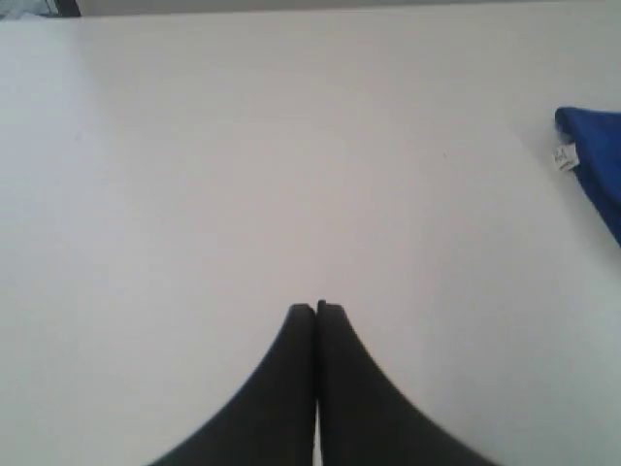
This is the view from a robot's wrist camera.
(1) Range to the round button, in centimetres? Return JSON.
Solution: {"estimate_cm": null}
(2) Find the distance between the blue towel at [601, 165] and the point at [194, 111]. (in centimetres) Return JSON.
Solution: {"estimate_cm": 39.1}
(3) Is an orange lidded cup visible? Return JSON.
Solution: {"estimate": false}
